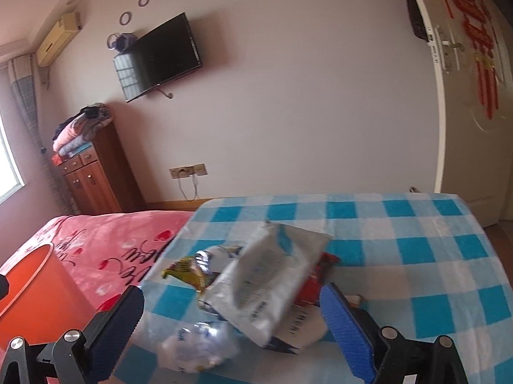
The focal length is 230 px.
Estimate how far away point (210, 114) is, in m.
1.41
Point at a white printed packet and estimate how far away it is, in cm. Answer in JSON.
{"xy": [255, 290], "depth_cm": 22.4}
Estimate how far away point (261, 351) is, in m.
0.21
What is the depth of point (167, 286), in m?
0.33
